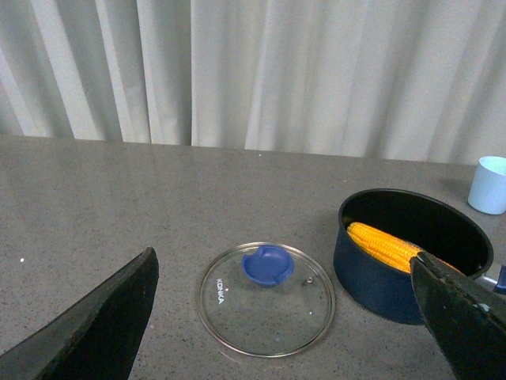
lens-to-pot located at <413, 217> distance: 44.6cm
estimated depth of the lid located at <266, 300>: 38.1cm
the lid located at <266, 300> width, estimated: 16.5cm
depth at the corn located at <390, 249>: 36.7cm
